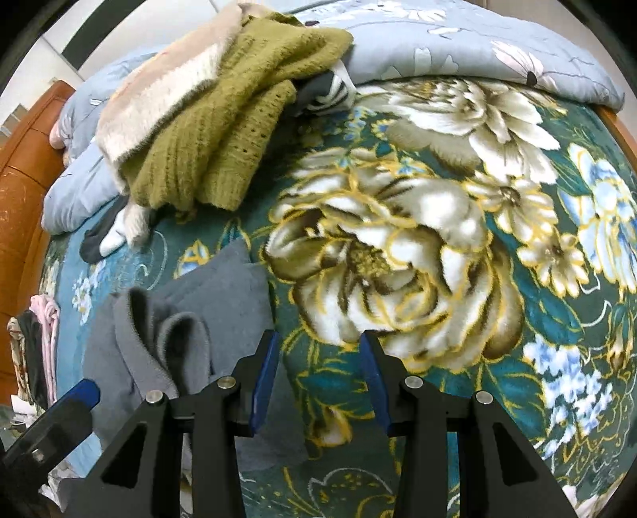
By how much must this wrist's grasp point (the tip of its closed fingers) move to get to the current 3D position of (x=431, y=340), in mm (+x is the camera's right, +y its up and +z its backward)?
(75, -10, -16)

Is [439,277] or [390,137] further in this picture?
[390,137]

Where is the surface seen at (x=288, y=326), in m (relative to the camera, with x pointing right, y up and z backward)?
(-0.022, -0.042, -0.181)

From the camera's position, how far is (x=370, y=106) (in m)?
0.240

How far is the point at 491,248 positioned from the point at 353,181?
0.430 feet

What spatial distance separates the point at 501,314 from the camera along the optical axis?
13.5cm

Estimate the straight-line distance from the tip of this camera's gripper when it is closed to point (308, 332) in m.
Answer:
0.047

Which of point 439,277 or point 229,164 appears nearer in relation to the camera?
point 439,277

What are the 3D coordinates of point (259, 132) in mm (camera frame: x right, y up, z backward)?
(-49, 117, -179)

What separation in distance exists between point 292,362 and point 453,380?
0.114 metres

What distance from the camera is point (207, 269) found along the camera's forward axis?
0.659ft

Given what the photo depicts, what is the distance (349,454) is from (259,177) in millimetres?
267

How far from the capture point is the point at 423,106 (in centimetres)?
22.0

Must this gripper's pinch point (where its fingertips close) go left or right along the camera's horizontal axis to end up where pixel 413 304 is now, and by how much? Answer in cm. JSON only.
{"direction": "right", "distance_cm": 6.5}

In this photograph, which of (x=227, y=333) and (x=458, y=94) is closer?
(x=227, y=333)

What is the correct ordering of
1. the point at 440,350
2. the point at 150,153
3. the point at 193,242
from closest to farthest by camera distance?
the point at 440,350, the point at 150,153, the point at 193,242

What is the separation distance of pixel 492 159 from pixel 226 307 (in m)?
0.277

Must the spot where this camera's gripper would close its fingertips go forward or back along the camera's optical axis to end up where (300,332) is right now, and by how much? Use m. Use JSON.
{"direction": "forward", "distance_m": 0.047}

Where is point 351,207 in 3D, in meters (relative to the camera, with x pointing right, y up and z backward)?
(0.028, 0.053, -0.200)

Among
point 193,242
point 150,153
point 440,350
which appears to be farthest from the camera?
point 193,242

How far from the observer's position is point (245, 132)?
0.585 ft

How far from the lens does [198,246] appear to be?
9.61 inches

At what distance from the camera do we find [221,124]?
166 mm

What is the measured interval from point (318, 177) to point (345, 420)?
207 millimetres

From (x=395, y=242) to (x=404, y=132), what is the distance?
0.131 metres

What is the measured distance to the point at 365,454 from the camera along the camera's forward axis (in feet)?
0.422

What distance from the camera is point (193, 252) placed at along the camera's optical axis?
243mm
